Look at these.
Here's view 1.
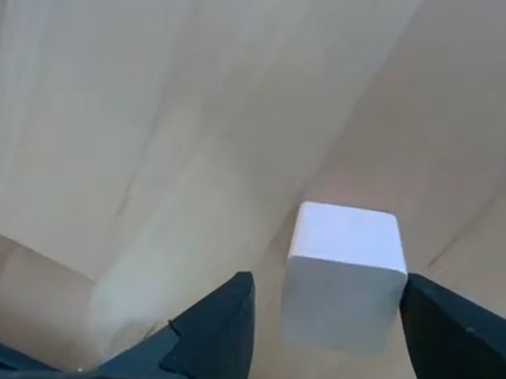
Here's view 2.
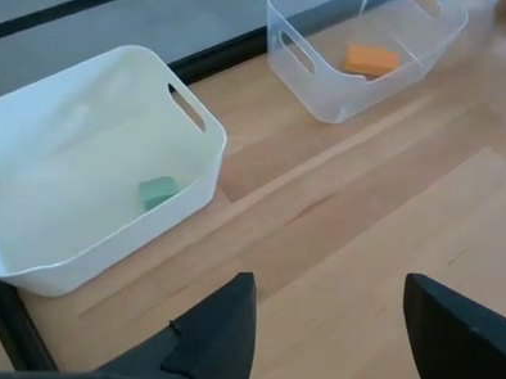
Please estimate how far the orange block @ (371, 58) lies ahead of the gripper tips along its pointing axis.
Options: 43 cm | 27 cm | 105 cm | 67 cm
43 cm
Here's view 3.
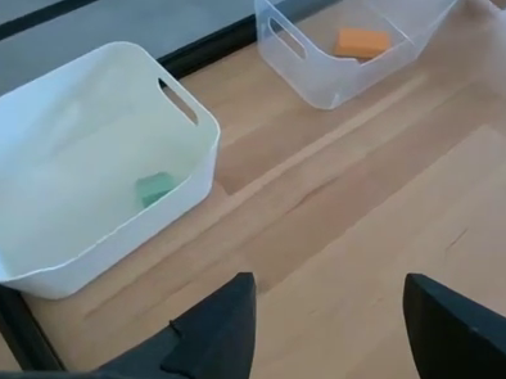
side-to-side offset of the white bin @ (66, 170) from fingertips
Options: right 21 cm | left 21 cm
left 21 cm
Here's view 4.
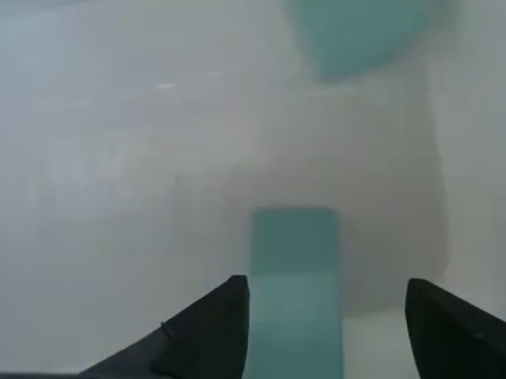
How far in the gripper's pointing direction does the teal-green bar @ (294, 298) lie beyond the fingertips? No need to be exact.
4 cm
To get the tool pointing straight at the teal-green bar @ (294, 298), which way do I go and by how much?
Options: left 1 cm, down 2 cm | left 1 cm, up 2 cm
left 1 cm, down 2 cm
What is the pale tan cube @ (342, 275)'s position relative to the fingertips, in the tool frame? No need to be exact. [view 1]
Right 0 cm, up 1 cm, back 1 cm
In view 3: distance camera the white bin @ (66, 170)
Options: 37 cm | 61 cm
37 cm
